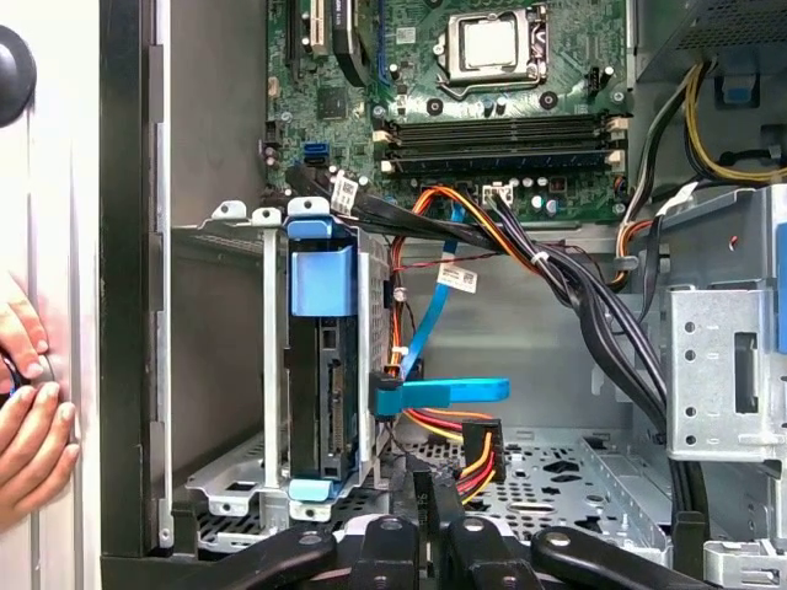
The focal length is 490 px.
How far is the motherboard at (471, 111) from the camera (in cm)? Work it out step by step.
True size ≈ 24.3 cm
Endpoints: (268, 111), (628, 111)
Size in the image = 628 - 268 = 360 px
Distance from the camera = focal length × true size / size in the image = 490 × 24.3 / 360 = 33.1 cm
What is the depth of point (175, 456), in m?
0.22
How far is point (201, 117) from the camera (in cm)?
26.0
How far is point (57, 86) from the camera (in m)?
0.39
